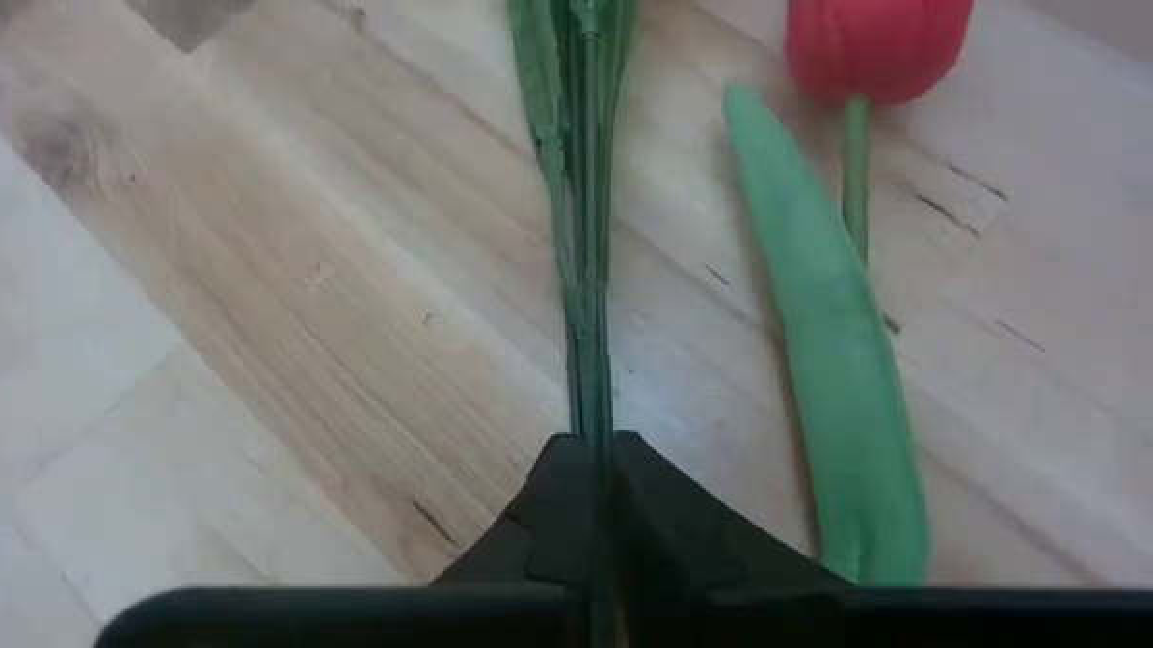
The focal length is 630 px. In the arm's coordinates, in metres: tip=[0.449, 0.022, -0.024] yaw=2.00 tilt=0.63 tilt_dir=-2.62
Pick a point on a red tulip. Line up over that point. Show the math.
Red tulip: at (878, 45)
Going straight down, the gripper lands at: (598, 456)
Gap right in the picture ≈ 0.043 m
Gap up in the picture ≈ 0.061 m
Picture right, in the arm's axes = (cos(yaw), sin(yaw)) = (cos(2.00), sin(2.00)) = (-0.416, 0.909)
Picture up, in the arm's axes = (-sin(yaw), cos(yaw)) = (-0.909, -0.416)
Move = gap right × picture right + gap up × picture up = 0.043 × (-0.416, 0.909) + 0.061 × (-0.909, -0.416) = (-0.073, 0.014) m
Goal = tip + move = (0.449, 0.022) + (-0.073, 0.014) = (0.376, 0.036) m
Distance to move = √((-0.073)² + 0.014²) = 0.074 m
Already lined up (within 0.02 m)? 0.074 ≥ 0.02, so no
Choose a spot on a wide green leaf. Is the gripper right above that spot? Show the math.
Wide green leaf: at (835, 348)
Going straight down, the gripper lands at: (598, 456)
Gap right in the picture ≈ 0.035 m
Gap up in the picture ≈ 0.014 m
Picture right, in the arm's axes = (cos(yaw), sin(yaw)) = (cos(2.00), sin(2.00)) = (-0.416, 0.909)
Picture up, in the arm's axes = (-sin(yaw), cos(yaw)) = (-0.909, -0.416)
Move = gap right × picture right + gap up × picture up = 0.035 × (-0.416, 0.909) + 0.014 × (-0.909, -0.416) = (-0.027, 0.026) m
Goal = tip + move = (0.449, 0.022) + (-0.027, 0.026) = (0.422, 0.048) m
Distance to move = √((-0.027)² + 0.026²) = 0.037 m
Lined up (within 0.02 m)? 0.037 ≥ 0.02, so no
